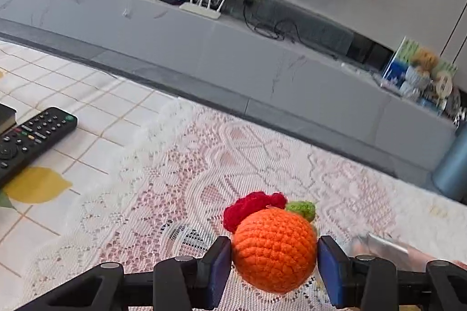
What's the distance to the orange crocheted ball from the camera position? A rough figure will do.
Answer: approx. 5 in
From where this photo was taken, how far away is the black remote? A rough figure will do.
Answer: approx. 9 in
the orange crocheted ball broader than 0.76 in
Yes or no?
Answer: yes
